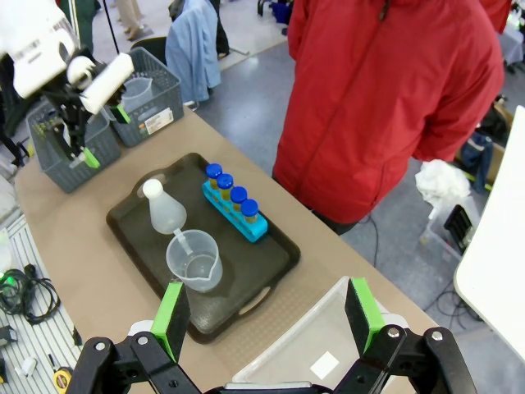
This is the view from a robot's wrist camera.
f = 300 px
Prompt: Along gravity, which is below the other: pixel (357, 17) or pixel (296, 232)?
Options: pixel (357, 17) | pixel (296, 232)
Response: pixel (296, 232)

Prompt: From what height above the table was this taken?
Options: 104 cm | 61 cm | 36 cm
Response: 61 cm

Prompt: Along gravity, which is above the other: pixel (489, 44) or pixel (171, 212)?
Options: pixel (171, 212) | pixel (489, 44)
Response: pixel (489, 44)

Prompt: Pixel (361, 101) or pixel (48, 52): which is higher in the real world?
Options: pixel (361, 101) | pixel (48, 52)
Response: pixel (48, 52)

